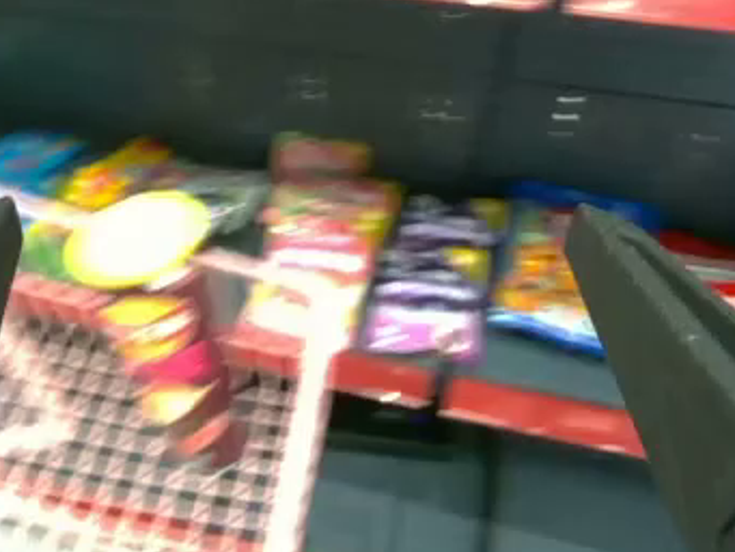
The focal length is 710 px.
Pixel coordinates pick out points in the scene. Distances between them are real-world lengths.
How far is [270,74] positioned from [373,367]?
1.256ft

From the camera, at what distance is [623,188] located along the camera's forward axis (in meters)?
0.89

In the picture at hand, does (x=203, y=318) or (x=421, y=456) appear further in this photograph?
(x=421, y=456)

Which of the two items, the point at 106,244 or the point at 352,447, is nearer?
the point at 106,244

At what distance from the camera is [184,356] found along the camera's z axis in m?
0.42

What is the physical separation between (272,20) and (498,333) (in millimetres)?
431

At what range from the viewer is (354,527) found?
1.01 metres

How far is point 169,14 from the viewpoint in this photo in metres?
0.80

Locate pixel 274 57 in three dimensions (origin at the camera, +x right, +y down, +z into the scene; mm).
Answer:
(-111, -264, 827)

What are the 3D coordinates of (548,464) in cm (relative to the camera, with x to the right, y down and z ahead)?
(26.5, 28.1, 111.1)

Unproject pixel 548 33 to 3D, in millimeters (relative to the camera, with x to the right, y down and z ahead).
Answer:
(188, -257, 770)

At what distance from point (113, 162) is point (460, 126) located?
44.3cm

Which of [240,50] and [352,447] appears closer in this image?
[240,50]

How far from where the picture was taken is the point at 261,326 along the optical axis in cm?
72.2

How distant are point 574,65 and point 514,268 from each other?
0.753 ft

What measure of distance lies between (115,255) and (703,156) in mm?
710

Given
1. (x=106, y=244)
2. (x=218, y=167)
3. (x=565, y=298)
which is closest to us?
(x=106, y=244)

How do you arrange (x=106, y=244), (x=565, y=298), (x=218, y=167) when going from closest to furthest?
(x=106, y=244) < (x=565, y=298) < (x=218, y=167)

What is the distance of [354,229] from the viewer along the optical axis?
790 mm

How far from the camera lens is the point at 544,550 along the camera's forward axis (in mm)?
1029

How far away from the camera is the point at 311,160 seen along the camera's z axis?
2.985 ft

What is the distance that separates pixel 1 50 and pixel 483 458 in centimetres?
91.1

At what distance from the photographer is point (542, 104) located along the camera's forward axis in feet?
2.72
